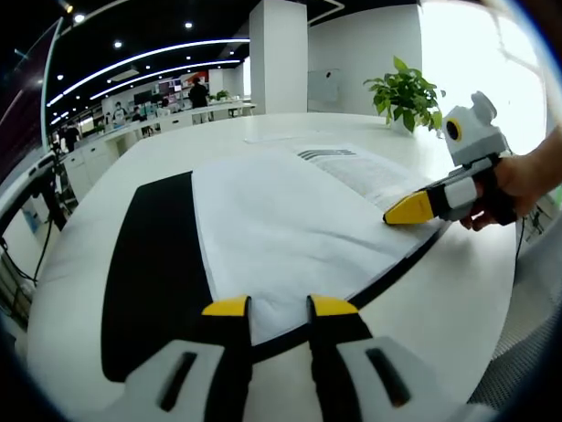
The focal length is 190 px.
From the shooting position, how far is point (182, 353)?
0.046 metres

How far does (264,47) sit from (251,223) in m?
2.897

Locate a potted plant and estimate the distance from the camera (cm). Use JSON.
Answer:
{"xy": [408, 94], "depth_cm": 57.1}

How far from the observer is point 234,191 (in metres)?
0.248

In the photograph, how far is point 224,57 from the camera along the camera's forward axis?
495.8 centimetres

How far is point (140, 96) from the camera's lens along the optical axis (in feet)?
11.651

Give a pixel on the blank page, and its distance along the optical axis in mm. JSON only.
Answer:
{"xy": [287, 227], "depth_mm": 183}

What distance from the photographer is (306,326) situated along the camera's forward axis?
10.8 cm

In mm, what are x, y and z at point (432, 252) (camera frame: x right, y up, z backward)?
(156, -43, -149)

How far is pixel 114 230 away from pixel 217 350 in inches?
9.39

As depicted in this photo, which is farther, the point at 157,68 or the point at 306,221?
the point at 157,68

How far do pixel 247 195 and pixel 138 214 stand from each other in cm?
15.8

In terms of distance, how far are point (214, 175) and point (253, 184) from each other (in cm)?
8.0

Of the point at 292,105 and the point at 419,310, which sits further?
the point at 292,105

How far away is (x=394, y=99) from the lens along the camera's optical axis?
2.066ft

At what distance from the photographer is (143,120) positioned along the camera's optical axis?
13.156 feet

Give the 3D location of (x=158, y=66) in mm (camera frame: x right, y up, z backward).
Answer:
(-3989, 4717, -3931)

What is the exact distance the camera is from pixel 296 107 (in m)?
2.711

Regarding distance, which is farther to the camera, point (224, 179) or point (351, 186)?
point (224, 179)
